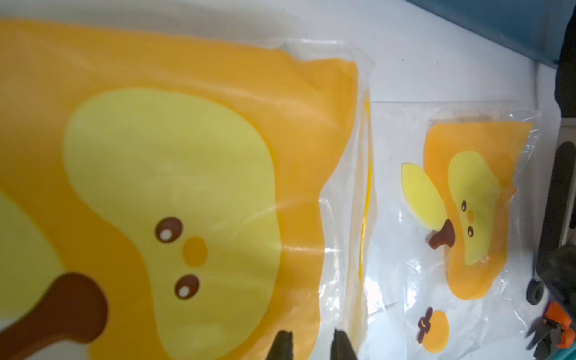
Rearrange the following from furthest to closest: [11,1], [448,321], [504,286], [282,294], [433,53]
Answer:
[504,286]
[448,321]
[433,53]
[282,294]
[11,1]

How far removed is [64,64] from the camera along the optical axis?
3.38 inches

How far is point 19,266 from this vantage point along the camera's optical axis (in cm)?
8.5

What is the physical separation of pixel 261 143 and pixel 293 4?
0.195ft

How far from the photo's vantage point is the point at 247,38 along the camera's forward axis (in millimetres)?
111

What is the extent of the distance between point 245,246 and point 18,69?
0.279 feet

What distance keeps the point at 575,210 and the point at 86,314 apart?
0.347 meters

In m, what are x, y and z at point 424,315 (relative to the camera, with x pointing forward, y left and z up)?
(0.166, -0.095, -0.088)

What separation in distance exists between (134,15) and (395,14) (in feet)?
0.397

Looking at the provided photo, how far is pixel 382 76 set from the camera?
0.454ft

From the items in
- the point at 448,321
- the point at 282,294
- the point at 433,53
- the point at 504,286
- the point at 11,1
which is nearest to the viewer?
the point at 11,1

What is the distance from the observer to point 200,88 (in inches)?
3.93

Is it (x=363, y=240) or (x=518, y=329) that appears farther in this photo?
(x=518, y=329)

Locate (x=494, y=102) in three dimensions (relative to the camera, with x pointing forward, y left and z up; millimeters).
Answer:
(177, -150, 52)

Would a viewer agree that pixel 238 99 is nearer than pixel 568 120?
Yes

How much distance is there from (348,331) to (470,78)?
6.72 inches

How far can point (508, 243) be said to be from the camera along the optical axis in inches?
7.84

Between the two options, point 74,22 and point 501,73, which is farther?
point 501,73

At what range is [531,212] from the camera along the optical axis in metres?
0.210

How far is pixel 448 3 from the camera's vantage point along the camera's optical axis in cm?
14.8

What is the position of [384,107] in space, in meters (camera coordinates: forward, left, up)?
(0.140, -0.053, 0.037)

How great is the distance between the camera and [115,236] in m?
0.094

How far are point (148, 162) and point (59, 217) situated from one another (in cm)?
2.9
